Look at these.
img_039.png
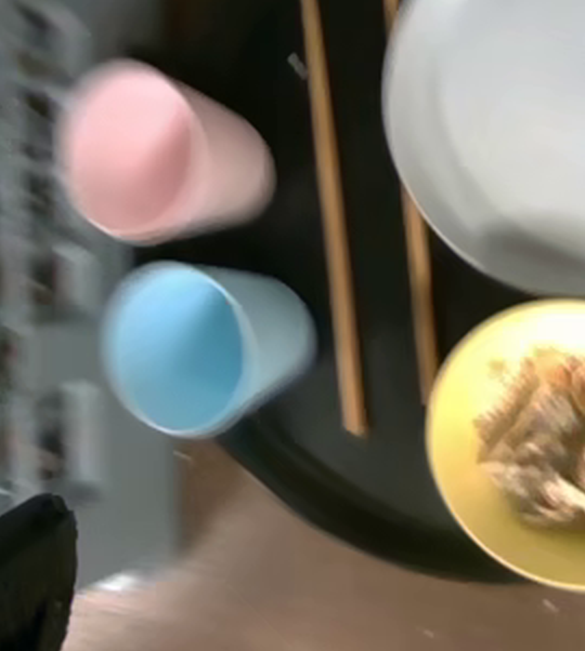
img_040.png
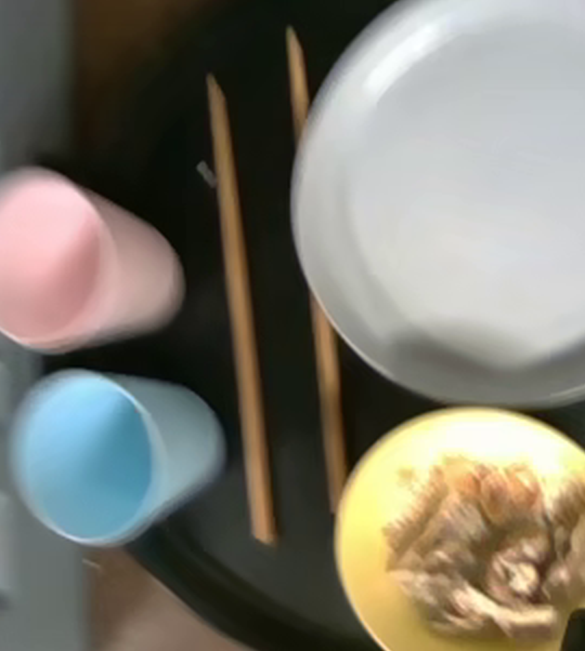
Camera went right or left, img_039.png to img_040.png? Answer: right
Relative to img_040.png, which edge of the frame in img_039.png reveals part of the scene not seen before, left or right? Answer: left
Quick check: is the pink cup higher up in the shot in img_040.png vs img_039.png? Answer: no
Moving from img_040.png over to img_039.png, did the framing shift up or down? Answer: down
